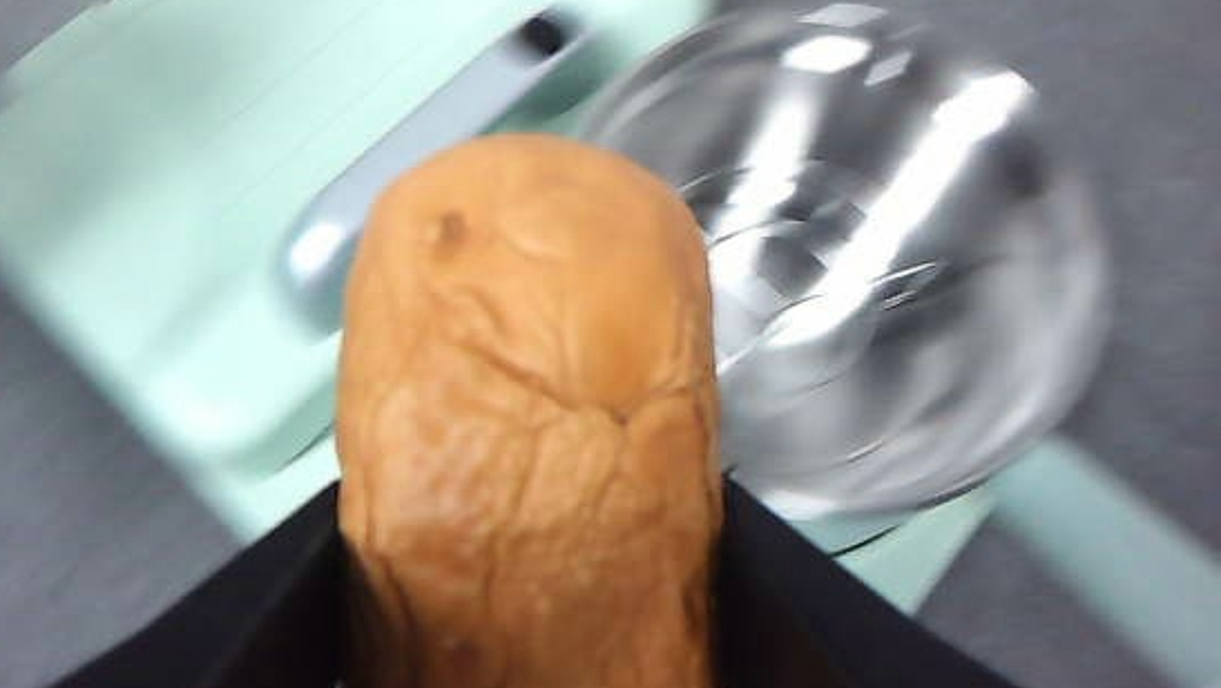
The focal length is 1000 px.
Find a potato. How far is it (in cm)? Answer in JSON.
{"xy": [530, 479], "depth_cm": 10.5}
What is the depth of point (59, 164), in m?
0.36
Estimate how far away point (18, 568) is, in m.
0.38
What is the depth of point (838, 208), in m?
0.34
